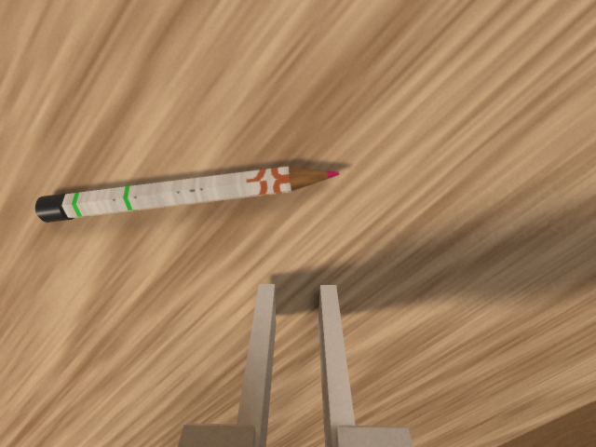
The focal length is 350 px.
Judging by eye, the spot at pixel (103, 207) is 0.104 m from the camera.
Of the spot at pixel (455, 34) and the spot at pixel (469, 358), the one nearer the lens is the spot at pixel (455, 34).
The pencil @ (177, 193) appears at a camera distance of 0.102 m.
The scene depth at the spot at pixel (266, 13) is 0.086 m.
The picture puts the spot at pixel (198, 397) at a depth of 0.162 m.
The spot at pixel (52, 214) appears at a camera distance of 0.104 m.
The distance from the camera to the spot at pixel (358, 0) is 0.085 m.
